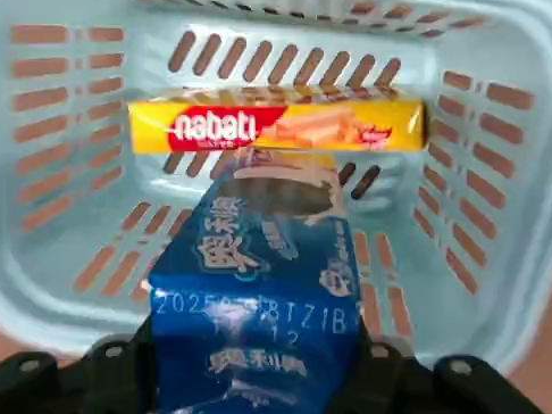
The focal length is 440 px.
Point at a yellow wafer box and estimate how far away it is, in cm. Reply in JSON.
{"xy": [274, 125], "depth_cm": 29.8}
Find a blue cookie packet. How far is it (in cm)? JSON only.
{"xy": [254, 331], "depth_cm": 11.3}
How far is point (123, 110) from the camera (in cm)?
37.3
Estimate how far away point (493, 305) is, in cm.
24.6
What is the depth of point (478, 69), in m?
0.29
